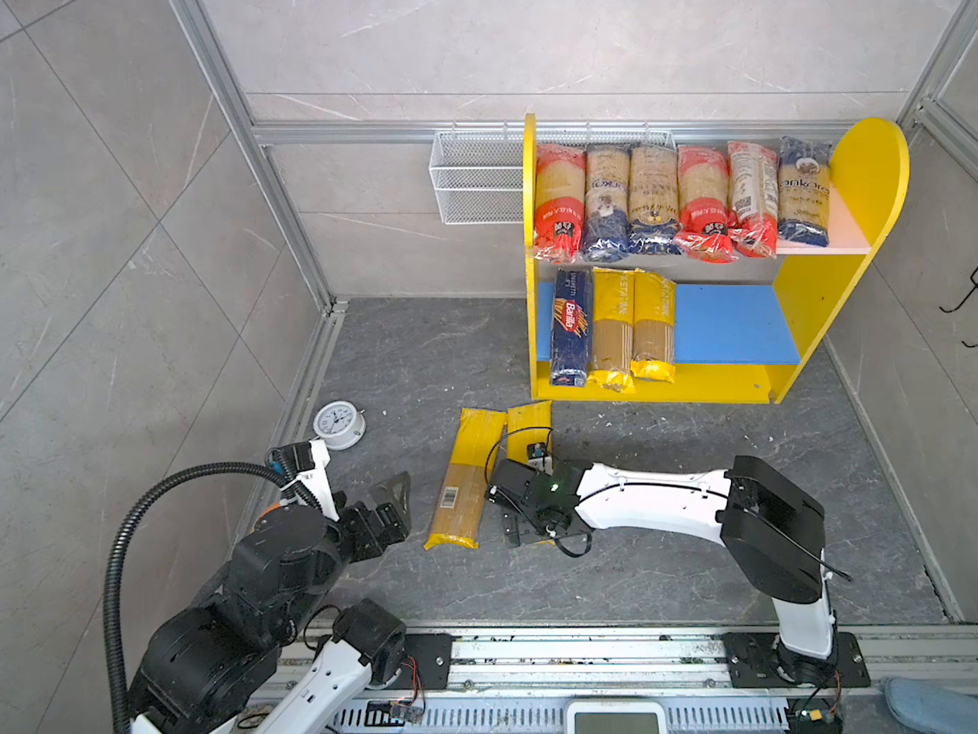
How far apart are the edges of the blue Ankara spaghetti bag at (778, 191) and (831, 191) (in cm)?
7.9
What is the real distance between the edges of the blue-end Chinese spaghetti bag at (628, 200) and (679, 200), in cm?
7.5
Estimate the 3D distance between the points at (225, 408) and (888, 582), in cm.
114.3
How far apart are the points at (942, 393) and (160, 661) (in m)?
1.100
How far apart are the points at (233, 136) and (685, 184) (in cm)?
79.4
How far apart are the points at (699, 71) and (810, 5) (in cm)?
18.3
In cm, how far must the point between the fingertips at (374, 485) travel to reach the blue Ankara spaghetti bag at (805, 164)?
80.7
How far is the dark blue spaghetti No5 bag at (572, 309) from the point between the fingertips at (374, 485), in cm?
48.1
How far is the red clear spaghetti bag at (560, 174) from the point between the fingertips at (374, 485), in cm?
52.4
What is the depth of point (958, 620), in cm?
83.4
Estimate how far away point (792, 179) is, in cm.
78.9
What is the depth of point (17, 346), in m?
0.545
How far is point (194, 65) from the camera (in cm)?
81.6
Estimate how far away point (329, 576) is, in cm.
49.6
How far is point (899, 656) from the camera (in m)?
0.766
